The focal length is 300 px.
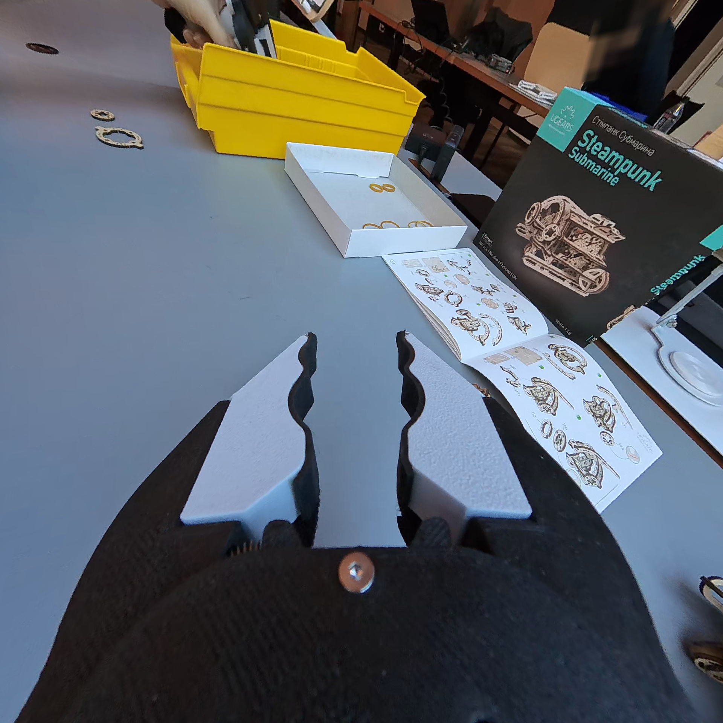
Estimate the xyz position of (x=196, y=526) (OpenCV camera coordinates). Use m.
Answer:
(-0.033, 0.033, 0.061)

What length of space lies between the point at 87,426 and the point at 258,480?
162 mm

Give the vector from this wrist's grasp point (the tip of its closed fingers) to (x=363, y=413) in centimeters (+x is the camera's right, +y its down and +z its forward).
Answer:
(0.3, 5.1, 6.7)

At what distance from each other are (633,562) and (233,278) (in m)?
0.37

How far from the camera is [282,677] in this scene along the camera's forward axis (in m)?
0.04

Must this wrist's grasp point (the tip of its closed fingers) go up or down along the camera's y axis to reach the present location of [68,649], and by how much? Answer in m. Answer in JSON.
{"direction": "down", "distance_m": 0.056}

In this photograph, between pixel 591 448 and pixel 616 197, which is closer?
pixel 591 448

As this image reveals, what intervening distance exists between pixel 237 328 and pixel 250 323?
1.0 cm

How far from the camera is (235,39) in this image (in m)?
0.36

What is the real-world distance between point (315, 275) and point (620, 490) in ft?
1.03

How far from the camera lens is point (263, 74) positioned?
331mm

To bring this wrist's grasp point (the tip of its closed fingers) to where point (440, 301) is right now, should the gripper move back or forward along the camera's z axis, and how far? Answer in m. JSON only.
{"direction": "forward", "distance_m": 0.160}

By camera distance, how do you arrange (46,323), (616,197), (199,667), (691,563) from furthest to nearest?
(616,197) → (691,563) → (46,323) → (199,667)

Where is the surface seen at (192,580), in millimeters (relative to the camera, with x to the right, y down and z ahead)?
(-27, 36, 49)

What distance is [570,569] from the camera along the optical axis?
2.13 inches

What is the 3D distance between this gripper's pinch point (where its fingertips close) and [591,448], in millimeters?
232

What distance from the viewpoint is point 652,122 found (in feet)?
5.17

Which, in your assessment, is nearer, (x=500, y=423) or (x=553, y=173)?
(x=500, y=423)

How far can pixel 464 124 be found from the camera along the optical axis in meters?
2.16

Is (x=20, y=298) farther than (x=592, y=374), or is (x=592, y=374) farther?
(x=592, y=374)

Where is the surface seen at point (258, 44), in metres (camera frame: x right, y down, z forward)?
(-0.124, -0.381, 0.364)

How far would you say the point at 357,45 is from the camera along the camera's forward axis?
12.195ft

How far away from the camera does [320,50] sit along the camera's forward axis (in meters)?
0.49

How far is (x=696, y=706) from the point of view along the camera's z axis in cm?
16.8

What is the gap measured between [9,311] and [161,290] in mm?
85

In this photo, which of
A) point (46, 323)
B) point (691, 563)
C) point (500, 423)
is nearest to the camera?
point (500, 423)

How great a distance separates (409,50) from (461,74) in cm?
51.2
